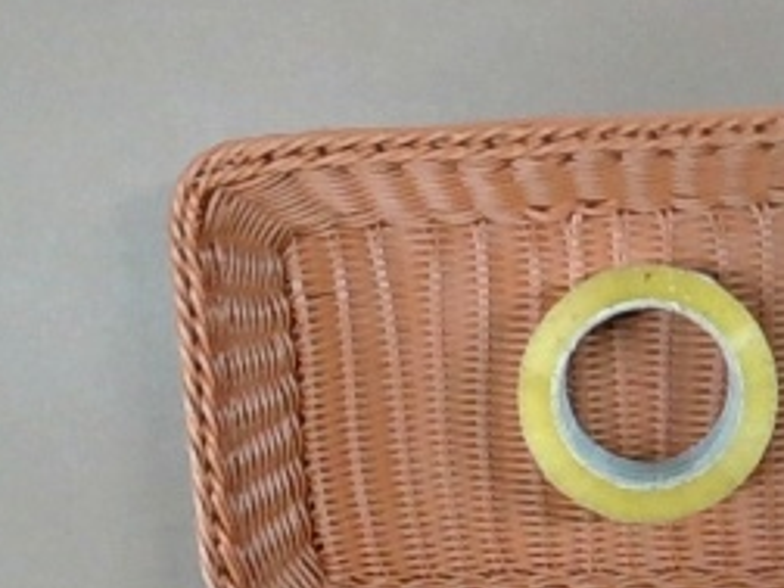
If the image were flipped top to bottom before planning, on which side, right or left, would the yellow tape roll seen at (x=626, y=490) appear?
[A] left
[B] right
B
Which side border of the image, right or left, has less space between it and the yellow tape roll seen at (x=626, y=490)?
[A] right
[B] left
A
